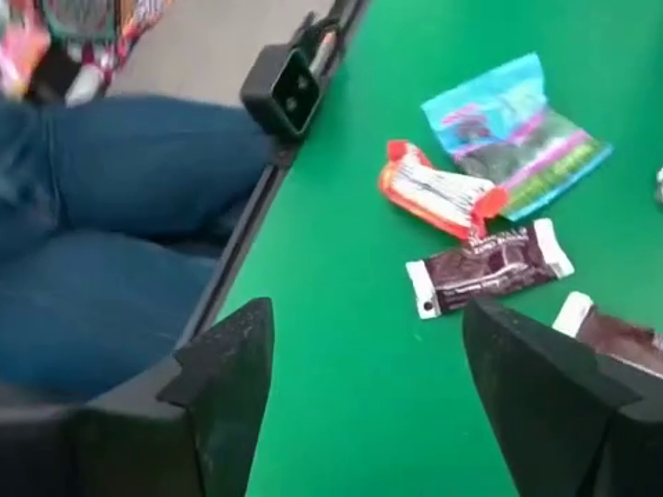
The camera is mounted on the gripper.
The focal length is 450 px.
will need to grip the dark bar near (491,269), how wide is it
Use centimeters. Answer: 3.1 centimeters
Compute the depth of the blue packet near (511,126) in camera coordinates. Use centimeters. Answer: 25.5 centimeters
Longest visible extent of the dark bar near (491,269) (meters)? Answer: 0.075 meters
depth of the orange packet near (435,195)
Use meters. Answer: 0.244 meters
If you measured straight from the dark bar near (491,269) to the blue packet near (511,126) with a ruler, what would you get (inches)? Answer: 3.5 inches
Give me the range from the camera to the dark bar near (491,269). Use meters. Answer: 0.226 meters
